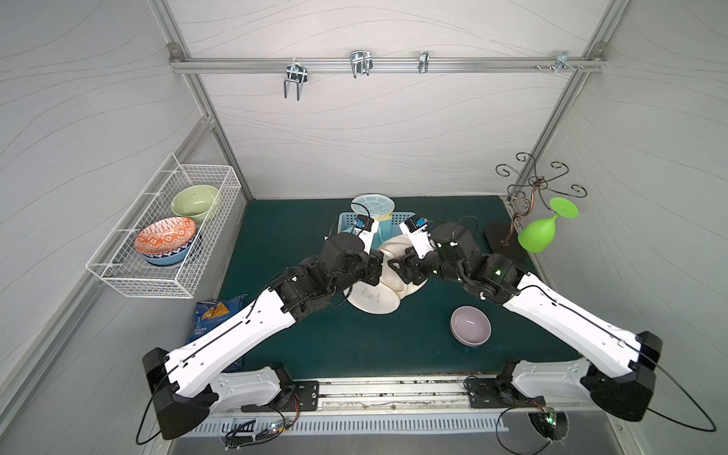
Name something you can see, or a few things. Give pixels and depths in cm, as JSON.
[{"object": "green plastic wine glass", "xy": [538, 235], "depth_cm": 81.5}]
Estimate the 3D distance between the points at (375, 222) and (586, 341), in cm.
41.0
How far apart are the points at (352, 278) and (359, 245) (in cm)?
6.2
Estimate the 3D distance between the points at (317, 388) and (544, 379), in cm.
55.5
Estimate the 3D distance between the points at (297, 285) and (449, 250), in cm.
27.6
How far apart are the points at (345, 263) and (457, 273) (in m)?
0.219
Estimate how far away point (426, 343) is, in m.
0.843
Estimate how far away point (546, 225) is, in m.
0.796
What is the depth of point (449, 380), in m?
0.789
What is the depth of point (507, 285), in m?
0.471
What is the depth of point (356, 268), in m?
0.498
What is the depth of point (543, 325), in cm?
45.8
